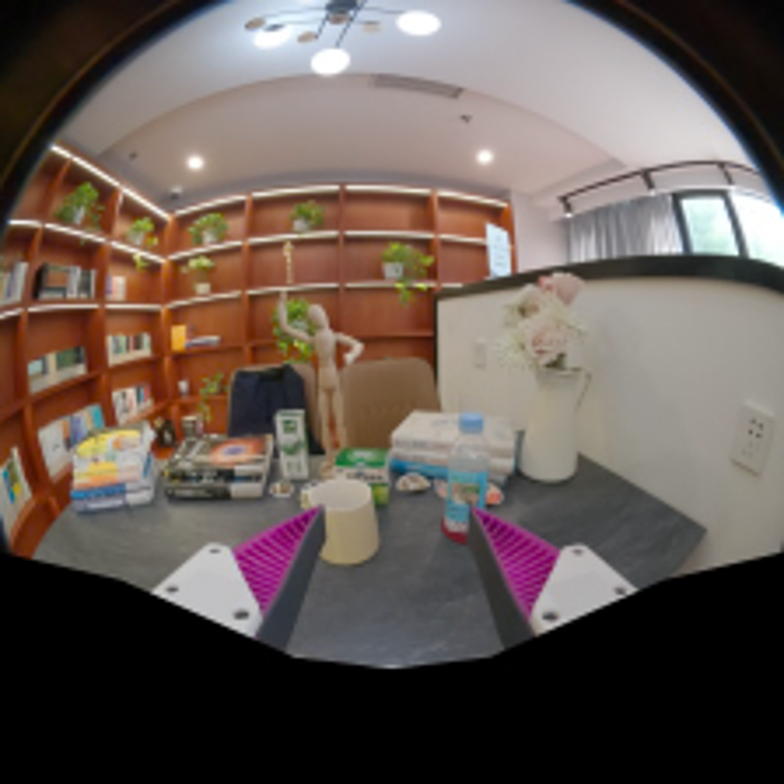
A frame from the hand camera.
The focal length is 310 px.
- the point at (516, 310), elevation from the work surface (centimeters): 30.6
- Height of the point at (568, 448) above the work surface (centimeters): 6.4
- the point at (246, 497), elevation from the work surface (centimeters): 0.0
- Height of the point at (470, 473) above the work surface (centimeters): 9.7
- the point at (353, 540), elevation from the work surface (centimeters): 3.8
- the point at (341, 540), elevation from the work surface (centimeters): 4.1
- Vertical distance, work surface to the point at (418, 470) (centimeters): 1.5
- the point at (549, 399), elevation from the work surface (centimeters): 15.3
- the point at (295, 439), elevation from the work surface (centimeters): 8.2
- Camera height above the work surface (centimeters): 28.2
